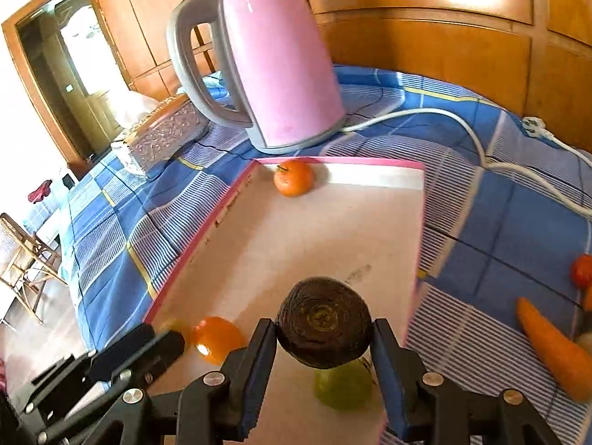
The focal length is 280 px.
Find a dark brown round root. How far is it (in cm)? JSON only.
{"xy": [324, 322], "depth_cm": 10.7}
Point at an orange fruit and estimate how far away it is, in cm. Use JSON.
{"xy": [294, 174], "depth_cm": 25.9}
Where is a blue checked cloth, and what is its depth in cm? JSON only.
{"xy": [499, 242], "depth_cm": 20.6}
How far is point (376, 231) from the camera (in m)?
0.23
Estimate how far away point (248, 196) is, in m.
0.28
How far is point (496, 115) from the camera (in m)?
0.29
